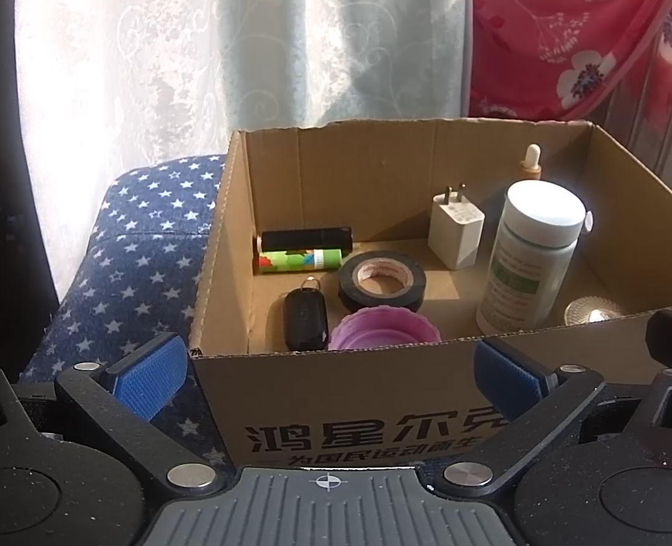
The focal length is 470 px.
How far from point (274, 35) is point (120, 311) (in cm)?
69.5

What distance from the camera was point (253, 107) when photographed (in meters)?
0.92

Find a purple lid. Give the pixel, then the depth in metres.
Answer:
(384,329), 0.310 metres

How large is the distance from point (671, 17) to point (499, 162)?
43.61 inches

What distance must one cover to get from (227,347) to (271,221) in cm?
16.8

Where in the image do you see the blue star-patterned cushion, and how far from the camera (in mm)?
(136, 248), 395 mm

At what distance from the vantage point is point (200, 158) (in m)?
0.52

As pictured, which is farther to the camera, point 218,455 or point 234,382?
point 218,455

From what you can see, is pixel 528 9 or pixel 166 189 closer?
pixel 166 189

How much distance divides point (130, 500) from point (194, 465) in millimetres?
13

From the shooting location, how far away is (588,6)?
98.2 cm

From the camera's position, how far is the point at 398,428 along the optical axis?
21.9 centimetres

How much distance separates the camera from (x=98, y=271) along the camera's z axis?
0.37 metres

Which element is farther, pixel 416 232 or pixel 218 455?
pixel 416 232

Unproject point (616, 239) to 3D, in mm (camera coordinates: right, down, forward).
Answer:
(227, -22, 331)

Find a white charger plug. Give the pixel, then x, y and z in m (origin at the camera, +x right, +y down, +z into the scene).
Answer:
(456, 228), at (0.093, -0.034, 0.352)

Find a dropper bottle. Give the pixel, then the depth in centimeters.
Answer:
(531, 161), 33.7 centimeters

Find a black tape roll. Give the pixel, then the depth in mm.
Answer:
(380, 286), 355 mm

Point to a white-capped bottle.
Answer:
[531,257]

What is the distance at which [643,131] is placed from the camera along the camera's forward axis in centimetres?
110.6

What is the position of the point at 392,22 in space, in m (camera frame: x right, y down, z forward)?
(0.132, -0.574, 0.963)

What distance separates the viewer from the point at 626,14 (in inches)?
35.51

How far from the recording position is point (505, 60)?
1.23 m
